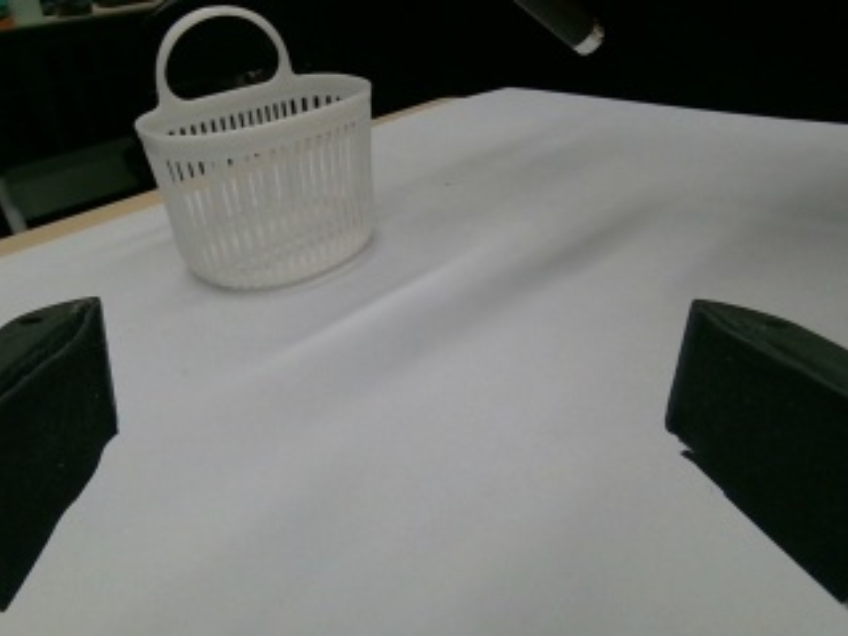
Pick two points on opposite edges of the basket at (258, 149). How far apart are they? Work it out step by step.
True size ≈ 12.2 cm
Opposite edges: (147, 149), (370, 143)
Size in pixels = √((370 − 147)² + (149 − 143)²) = 223 px
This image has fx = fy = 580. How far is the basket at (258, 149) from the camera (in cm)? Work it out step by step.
Distance from the camera = focal length × true size ÷ size in pixels = 580 × 12.2 ÷ 223 = 31.7 cm
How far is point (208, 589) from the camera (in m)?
0.182
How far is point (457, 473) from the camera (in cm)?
21.4
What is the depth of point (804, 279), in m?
0.300
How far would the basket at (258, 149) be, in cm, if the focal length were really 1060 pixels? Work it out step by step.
Distance from the camera = focal length × true size ÷ size in pixels = 1060 × 12.2 ÷ 223 = 58.0 cm
